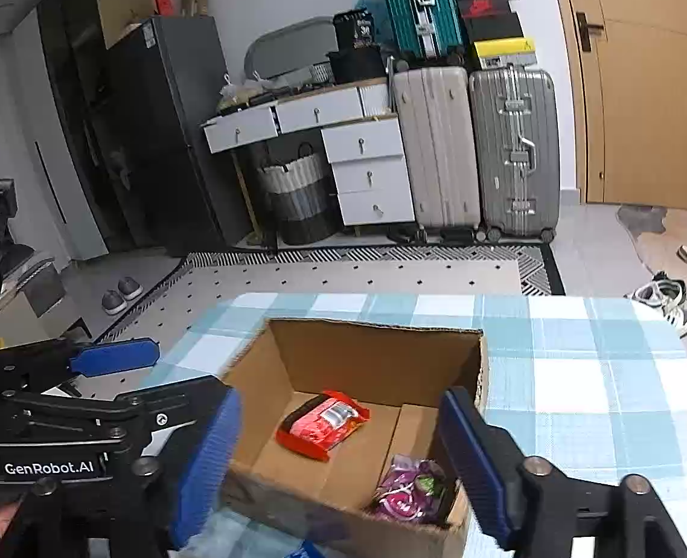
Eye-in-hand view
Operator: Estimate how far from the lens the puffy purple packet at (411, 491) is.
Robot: 0.2 m
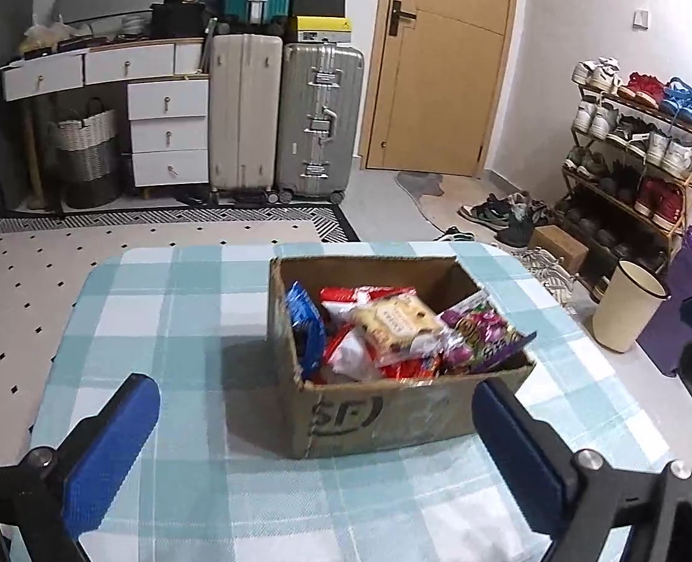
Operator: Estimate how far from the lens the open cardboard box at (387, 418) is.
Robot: 0.3 m
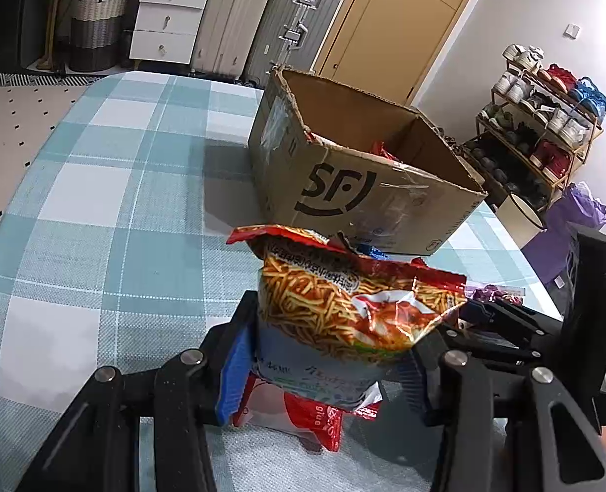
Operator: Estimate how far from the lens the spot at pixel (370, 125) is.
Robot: 0.4 m
